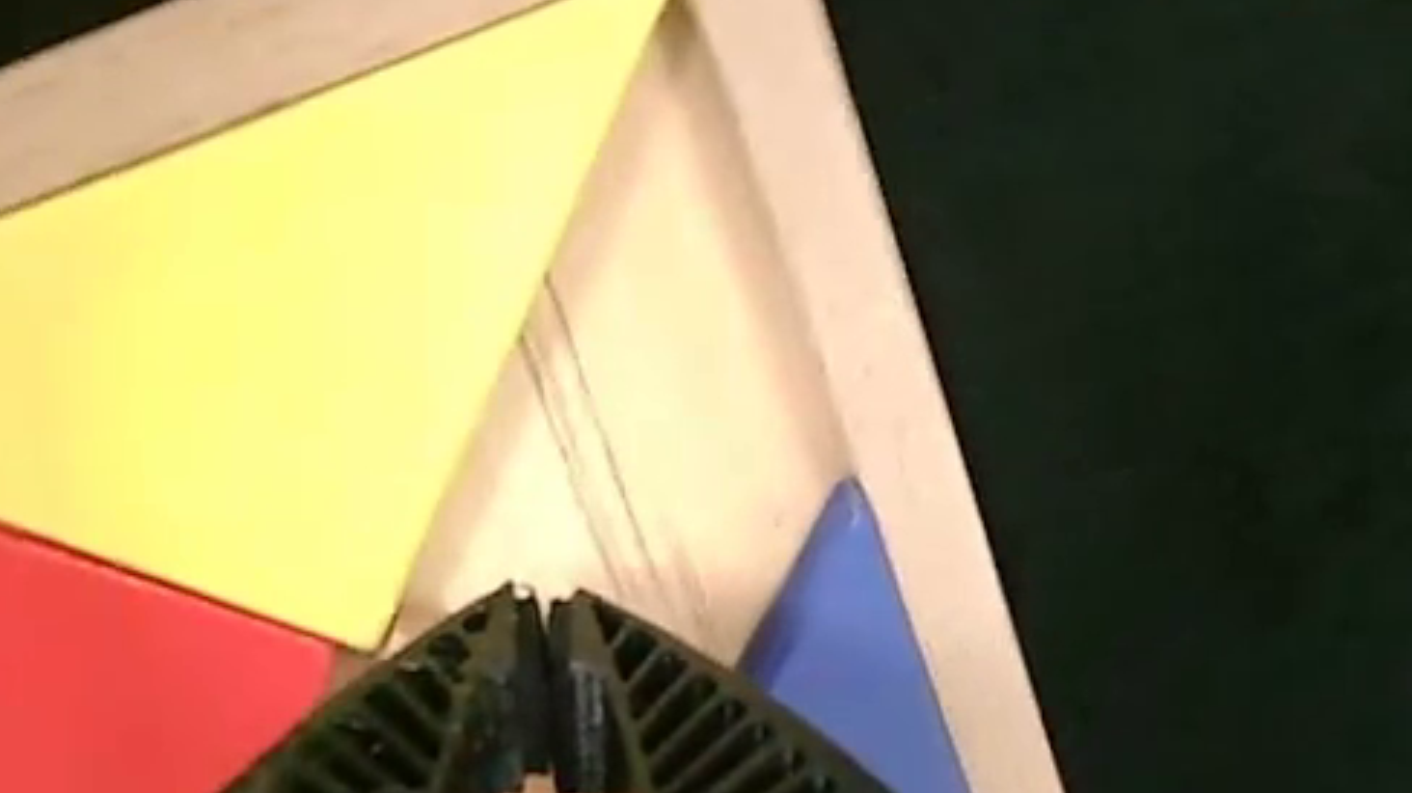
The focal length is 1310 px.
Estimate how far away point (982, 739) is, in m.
0.140
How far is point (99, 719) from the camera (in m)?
0.124
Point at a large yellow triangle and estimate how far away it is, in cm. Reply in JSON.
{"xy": [203, 366], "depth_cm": 11.6}
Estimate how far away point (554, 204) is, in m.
0.115
